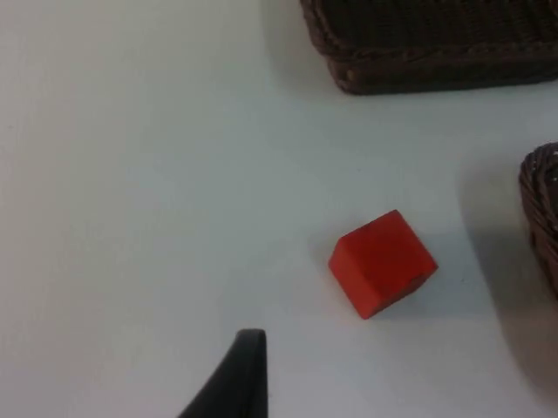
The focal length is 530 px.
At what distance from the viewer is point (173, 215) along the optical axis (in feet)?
1.332

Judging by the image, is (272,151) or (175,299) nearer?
(175,299)

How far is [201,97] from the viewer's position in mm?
459

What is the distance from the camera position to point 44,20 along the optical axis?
0.483 metres

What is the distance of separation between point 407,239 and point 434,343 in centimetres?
8.0

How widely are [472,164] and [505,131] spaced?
4.9 cm

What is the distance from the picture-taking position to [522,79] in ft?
1.565

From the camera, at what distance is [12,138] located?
425mm

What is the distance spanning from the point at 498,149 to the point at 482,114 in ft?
0.121

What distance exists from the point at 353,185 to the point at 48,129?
9.79 inches

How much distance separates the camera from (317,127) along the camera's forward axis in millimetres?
454

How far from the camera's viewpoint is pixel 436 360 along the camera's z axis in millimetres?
373

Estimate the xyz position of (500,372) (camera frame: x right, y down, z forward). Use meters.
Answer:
(0.151, 0.106, 0.374)

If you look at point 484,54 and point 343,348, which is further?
point 484,54

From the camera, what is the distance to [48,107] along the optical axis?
17.35 inches

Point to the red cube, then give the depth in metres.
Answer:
[381,263], 0.348 metres

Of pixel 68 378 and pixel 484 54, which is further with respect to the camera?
pixel 484 54

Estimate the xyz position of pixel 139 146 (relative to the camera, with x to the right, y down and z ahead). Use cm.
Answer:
(-11.5, -5.8, 43.1)
